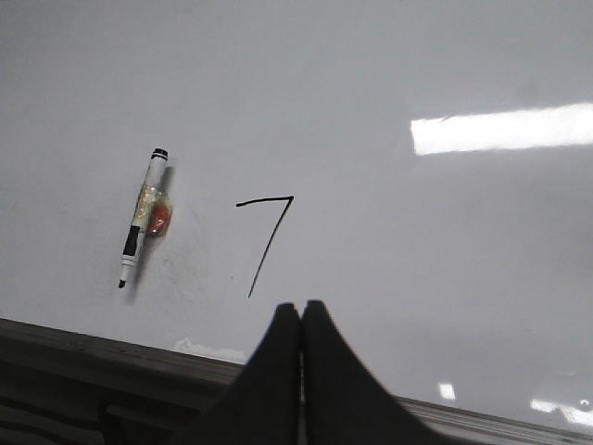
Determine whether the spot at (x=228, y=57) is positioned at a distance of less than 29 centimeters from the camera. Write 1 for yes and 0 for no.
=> 0
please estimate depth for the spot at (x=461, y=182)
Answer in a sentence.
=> That's 34.4 centimeters.
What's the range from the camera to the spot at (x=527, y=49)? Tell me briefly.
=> Looks like 35.7 centimeters.
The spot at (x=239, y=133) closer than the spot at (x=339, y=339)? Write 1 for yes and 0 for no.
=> 0
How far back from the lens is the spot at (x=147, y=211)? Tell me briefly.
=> Looks like 42.9 centimeters.
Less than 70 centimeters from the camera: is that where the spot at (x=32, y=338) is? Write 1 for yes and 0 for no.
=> 1
